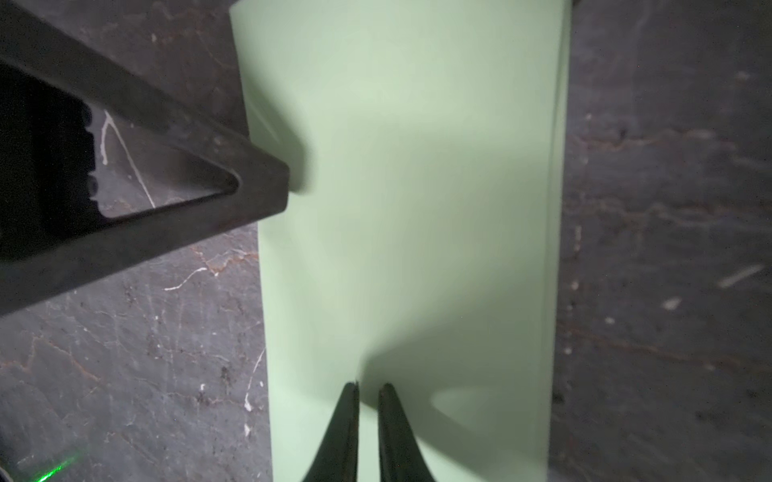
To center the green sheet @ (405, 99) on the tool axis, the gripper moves 0.01 metres to the right and 0.09 metres up.
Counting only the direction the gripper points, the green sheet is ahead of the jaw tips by 0.03 metres.
